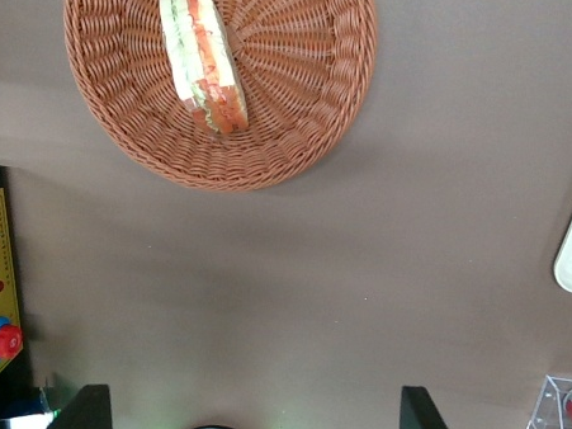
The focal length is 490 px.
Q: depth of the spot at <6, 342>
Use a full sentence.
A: Along the camera's viewing axis, the spot at <6, 342> is 23.4 inches out.
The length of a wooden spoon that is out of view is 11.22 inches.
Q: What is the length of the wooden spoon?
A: The wooden spoon is 11.22 inches long.
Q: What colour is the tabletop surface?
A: The surface is grey.
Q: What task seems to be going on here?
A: The gripper seems to be putting a sandwich into a wicker basket or taking it out.
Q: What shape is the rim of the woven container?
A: Round
